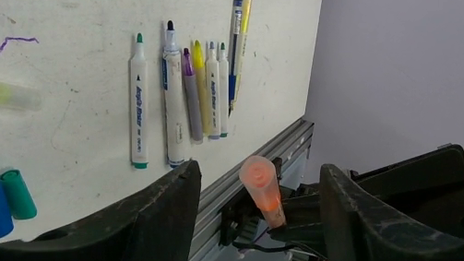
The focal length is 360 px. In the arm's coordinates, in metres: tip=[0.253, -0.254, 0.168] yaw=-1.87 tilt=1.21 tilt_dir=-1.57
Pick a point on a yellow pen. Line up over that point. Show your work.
Yellow pen: at (197, 54)
Going straight down, the gripper lands at: (17, 105)
Gap right in the picture ≈ 0.172 m
Gap up in the picture ≈ -0.038 m (as if seen from straight overhead; perspective puts the point's pixel above the landing spot)
Picture right, in the arm's axes = (cos(yaw), sin(yaw)) = (cos(-1.87), sin(-1.87)) = (-0.295, -0.956)
Picture up, in the arm's axes = (-sin(yaw), cos(yaw)) = (0.956, -0.295)
Move = gap right · picture right + gap up · picture up = 0.172 · (-0.295, -0.956) + (-0.038) · (0.956, -0.295) = (-0.087, -0.153) m
Goal = tip + move = (0.253, -0.254) + (-0.087, -0.153) = (0.166, -0.407) m
Distance to move = √((-0.087)² + (-0.153)²) = 0.176 m
Lined up before moving (within 0.02 m)? 0.176 ≥ 0.02, so no
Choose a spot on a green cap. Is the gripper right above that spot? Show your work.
Green cap: at (21, 204)
Going straight down, the gripper lands at: (17, 105)
Gap right in the picture ≈ -0.021 m
Gap up in the picture ≈ -0.056 m
Picture right, in the arm's axes = (cos(yaw), sin(yaw)) = (cos(-1.87), sin(-1.87)) = (-0.295, -0.956)
Picture up, in the arm's axes = (-sin(yaw), cos(yaw)) = (0.956, -0.295)
Move = gap right · picture right + gap up · picture up = -0.021 · (-0.295, -0.956) + (-0.056) · (0.956, -0.295) = (-0.047, 0.037) m
Goal = tip + move = (0.253, -0.254) + (-0.047, 0.037) = (0.206, -0.217) m
Distance to move = √((-0.047)² + 0.037²) = 0.060 m
Lined up (within 0.02 m)? 0.060 ≥ 0.02, so no
